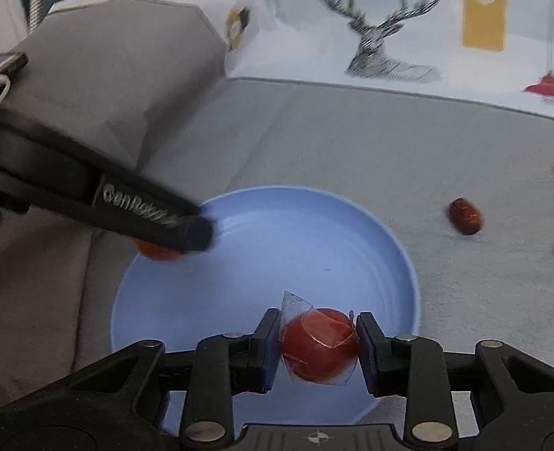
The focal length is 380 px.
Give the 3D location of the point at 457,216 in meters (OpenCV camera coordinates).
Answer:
(0.138, -0.007, 0.273)

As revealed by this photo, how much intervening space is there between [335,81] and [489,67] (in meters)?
0.206

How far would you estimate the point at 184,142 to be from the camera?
41.1 cm

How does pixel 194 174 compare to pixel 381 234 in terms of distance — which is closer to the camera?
pixel 381 234

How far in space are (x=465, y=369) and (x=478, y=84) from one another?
1.436 ft

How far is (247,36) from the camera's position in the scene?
0.512 m

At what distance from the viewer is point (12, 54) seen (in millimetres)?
276

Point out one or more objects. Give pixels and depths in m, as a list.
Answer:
- deer-print cloth [390,39]: 0.474 m
- red wrapped fruit [321,343]: 0.123 m

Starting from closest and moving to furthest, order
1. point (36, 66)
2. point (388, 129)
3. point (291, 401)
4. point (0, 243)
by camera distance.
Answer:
1. point (291, 401)
2. point (0, 243)
3. point (36, 66)
4. point (388, 129)

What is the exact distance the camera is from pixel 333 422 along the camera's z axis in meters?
0.181

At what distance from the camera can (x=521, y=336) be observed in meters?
0.202

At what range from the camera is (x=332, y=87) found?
44.9 cm

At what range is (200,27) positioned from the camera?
1.330ft

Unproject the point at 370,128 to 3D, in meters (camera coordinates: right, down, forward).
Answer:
(0.094, -0.100, 0.379)

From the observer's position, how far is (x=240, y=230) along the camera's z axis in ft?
0.971

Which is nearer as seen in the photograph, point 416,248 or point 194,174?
point 416,248

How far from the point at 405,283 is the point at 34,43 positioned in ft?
1.443
